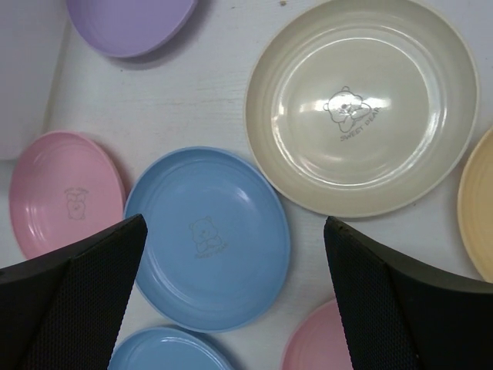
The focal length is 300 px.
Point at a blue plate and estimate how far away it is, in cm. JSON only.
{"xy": [212, 270], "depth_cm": 34.1}
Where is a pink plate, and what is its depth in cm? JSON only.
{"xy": [67, 194], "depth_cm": 40.7}
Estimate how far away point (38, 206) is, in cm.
42.3
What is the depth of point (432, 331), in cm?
6.3
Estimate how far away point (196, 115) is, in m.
0.344
